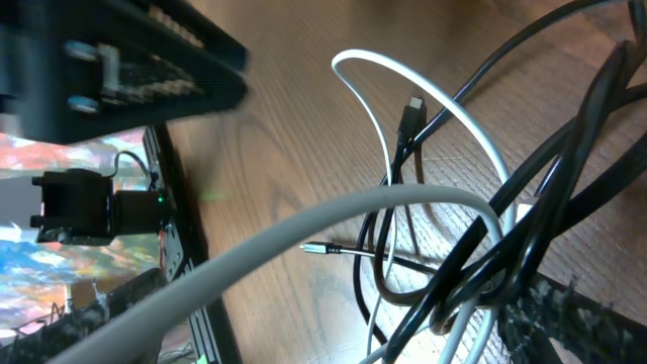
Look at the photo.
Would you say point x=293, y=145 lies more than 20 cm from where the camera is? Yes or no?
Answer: yes
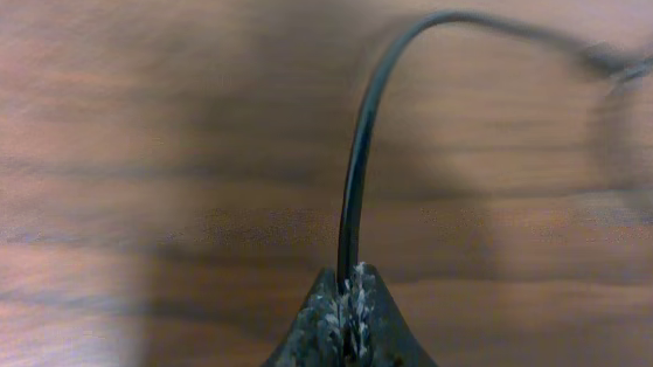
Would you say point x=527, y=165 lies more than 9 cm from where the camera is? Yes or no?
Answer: yes
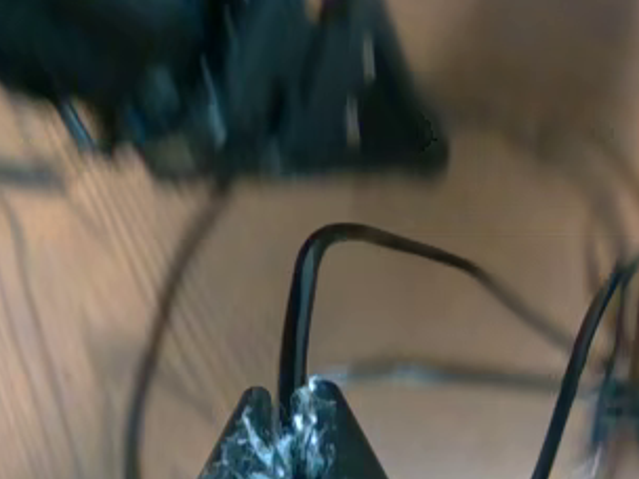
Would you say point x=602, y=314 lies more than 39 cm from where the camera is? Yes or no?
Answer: no
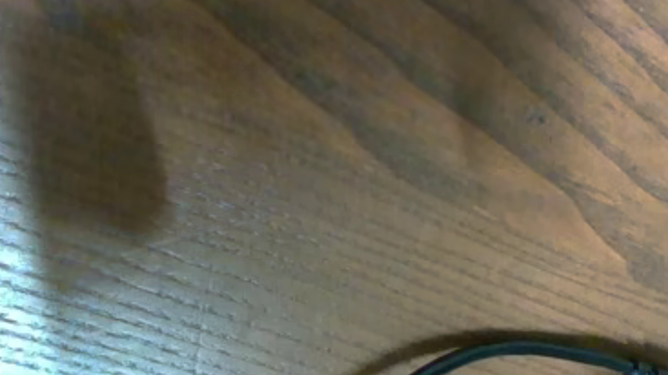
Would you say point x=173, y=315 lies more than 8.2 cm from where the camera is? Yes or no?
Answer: yes
